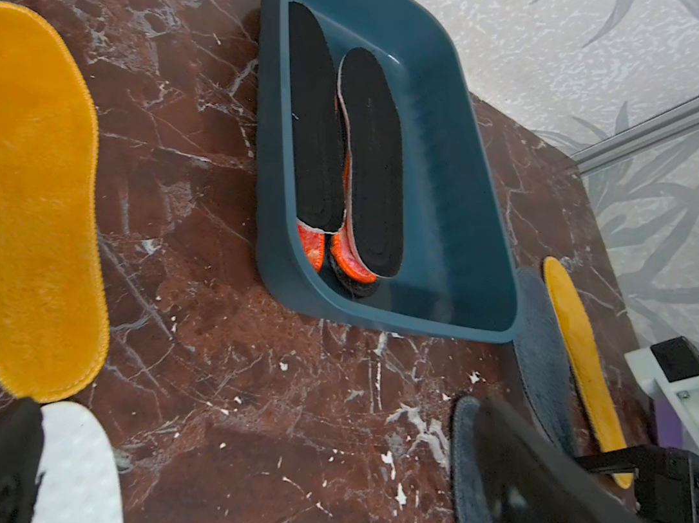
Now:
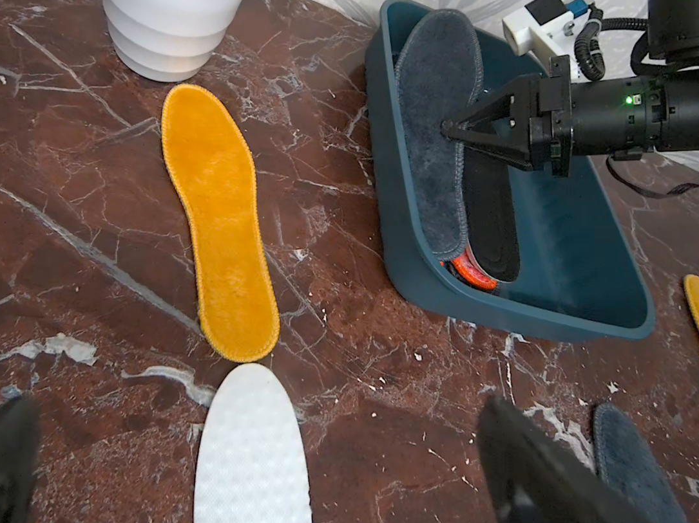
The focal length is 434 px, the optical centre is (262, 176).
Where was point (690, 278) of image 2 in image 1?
[549, 261]
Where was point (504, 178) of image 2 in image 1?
[396, 157]
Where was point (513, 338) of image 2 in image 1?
[386, 335]
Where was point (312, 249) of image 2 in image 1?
[167, 239]
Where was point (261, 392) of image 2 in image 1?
[70, 440]
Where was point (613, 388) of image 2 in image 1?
[474, 378]
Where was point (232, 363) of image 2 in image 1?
[31, 405]
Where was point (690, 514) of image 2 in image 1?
hidden
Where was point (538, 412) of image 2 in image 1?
[403, 414]
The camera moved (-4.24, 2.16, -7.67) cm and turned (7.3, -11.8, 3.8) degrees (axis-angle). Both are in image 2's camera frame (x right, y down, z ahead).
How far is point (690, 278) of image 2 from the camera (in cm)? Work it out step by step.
Same point in image 1: (549, 261)
Lens distortion: small
Corrected for the turn = (549, 261) rotated by (-7.3, 11.8, -3.8) degrees = (723, 315)
Shift in y = 315 - 278 = 37 px
Pixels from centre = 315 - 176 = 139 px
Depth = (focal length × move down - pixels from centre × move ahead) / shift = (434 × 2.16 - 139 × (-7.67)) / 37 = (937.44 - (-1066.13)) / 37 = 2003.57 / 37 = 54.2 cm
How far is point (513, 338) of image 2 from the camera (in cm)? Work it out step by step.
Same point in image 1: (386, 335)
Lens distortion: small, but non-square pixels can throw off triangulation
Depth by eye ≈ 39.9 cm
